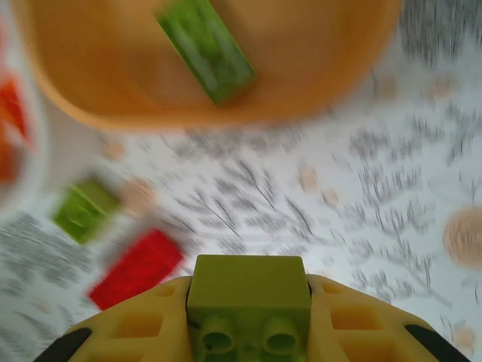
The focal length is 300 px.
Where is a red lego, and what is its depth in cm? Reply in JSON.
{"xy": [154, 256], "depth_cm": 18.7}
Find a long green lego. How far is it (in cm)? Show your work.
Pixel: (191, 23)
Opposite edges: (185, 61), (229, 32)
Span in the image = sqrt((229 - 185)^2 + (61 - 32)^2) = 53 px
Real span ≈ 3.1 cm
Distance from the camera = focal length * real span / span in the image = 300 * 3.1 / 53 = 17.5 cm
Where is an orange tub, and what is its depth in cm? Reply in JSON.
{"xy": [106, 62], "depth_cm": 17.6}
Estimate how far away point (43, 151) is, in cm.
14.8
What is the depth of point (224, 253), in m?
0.20
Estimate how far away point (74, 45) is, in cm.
15.3
